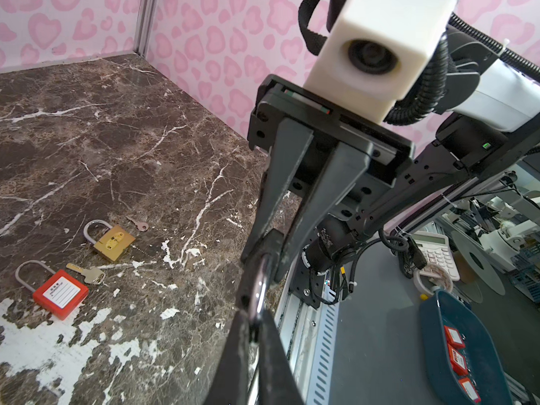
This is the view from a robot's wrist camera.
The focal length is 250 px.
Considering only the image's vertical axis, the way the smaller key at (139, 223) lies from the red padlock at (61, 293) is up.
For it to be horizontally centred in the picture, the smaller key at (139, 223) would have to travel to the right.
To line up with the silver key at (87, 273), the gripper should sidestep left.
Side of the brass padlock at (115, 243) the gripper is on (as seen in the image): right
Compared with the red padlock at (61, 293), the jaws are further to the right in the image.
